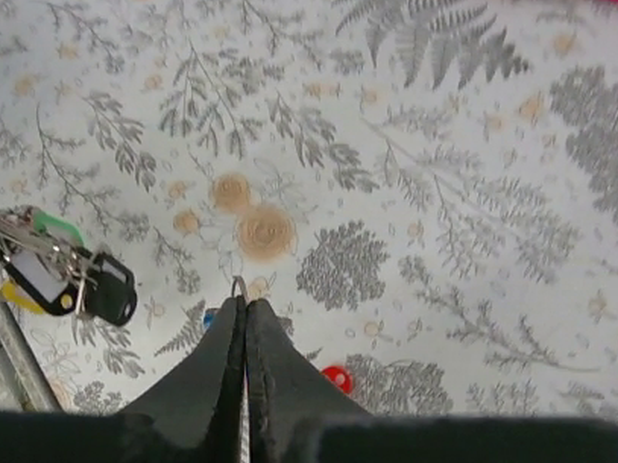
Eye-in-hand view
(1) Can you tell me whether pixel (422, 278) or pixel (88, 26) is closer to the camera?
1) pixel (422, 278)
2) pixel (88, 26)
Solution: 1
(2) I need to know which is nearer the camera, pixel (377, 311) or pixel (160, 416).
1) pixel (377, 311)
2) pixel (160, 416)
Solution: 2
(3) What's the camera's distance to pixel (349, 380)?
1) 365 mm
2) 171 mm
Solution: 1
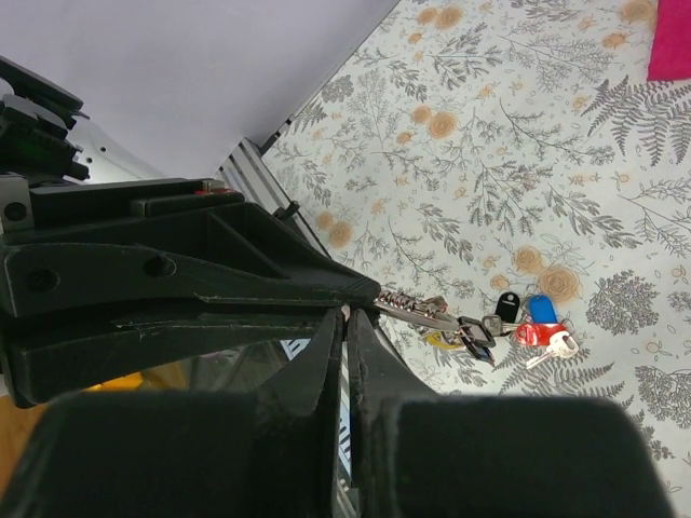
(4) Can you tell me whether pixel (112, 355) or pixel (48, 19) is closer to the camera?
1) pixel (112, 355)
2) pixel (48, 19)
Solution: 1
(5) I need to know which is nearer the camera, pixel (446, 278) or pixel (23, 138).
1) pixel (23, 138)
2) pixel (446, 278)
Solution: 1
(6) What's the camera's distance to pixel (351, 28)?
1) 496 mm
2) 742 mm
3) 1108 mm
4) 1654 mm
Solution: 2
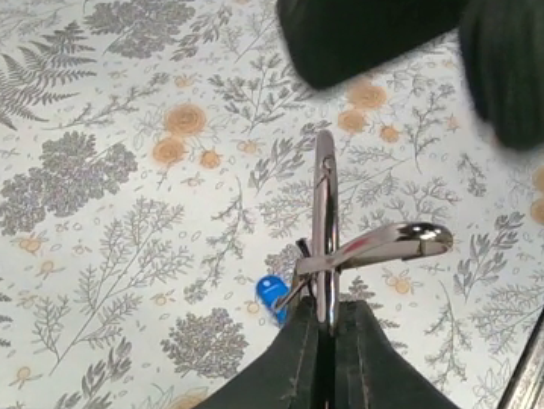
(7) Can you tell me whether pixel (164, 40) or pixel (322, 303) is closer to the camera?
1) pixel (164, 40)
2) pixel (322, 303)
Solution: 2
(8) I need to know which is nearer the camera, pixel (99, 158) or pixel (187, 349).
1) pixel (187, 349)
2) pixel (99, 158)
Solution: 1
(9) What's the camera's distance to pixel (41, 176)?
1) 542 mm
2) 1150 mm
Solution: 1
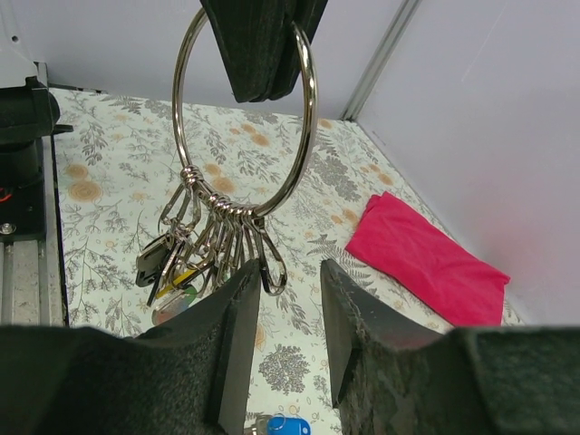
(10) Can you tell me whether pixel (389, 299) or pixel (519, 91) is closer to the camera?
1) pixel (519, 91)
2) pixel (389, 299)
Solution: 2
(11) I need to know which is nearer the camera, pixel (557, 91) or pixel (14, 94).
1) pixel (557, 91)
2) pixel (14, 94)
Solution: 2
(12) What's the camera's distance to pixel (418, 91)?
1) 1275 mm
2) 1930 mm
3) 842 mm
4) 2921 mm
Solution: 3
